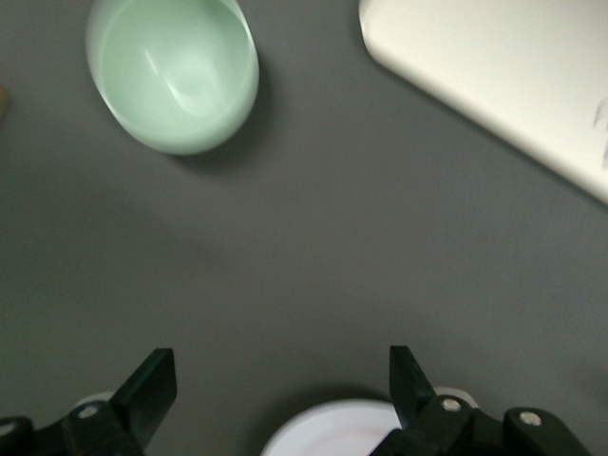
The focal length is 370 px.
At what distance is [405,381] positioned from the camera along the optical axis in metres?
0.124

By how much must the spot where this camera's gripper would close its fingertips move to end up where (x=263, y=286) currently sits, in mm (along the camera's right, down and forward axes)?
(-34, -6, 215)

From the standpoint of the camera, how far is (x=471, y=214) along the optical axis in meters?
0.356

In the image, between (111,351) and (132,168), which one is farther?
(111,351)

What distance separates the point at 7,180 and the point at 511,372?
558mm

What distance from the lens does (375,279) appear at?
371 millimetres

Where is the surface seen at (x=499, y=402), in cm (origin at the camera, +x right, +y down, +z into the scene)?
(20.2, 17.8, 38.2)

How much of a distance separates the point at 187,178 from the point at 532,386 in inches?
16.22

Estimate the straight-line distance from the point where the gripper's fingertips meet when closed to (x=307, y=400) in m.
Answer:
0.260

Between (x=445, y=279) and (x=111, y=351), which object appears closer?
(x=445, y=279)

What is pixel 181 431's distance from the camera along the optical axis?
1.343 ft

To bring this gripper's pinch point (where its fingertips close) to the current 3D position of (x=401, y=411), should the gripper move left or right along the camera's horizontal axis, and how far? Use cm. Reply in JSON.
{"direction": "right", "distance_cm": 4.4}

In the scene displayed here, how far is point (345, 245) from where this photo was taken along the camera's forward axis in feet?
1.207

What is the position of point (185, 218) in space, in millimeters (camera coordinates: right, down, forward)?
(-123, -13, 373)

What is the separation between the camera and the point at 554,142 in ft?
1.089

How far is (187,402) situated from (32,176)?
0.949 feet

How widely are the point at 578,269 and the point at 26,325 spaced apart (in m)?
0.579

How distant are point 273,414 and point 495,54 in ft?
1.373

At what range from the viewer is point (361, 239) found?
366mm

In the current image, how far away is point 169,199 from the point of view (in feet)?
1.216

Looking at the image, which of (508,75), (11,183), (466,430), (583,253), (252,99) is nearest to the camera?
(466,430)

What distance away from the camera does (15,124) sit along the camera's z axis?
0.369 m

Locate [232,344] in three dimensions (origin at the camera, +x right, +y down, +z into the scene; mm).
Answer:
(-79, 119, 390)

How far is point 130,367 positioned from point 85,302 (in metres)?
0.086

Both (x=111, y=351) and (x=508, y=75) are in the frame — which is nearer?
(x=508, y=75)

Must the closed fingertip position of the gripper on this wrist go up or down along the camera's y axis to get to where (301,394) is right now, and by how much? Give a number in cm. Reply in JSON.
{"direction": "down", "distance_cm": 11.3}

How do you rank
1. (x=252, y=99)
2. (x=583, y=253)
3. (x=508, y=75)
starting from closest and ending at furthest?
1. (x=252, y=99)
2. (x=508, y=75)
3. (x=583, y=253)
